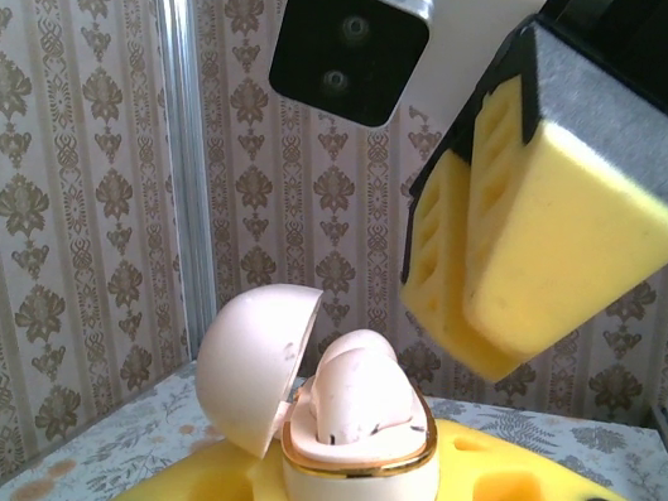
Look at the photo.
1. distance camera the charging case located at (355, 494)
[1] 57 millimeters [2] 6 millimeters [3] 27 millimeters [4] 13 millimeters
1
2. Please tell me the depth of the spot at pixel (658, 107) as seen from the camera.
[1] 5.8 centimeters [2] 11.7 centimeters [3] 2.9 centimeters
2
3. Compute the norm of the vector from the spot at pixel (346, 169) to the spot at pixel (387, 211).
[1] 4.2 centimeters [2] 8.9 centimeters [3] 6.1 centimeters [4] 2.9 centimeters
2
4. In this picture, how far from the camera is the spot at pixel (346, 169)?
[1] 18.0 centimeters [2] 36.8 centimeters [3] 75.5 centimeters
3
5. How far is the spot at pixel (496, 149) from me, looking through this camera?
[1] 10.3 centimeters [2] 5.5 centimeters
1
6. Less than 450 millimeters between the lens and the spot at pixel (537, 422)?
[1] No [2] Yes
1
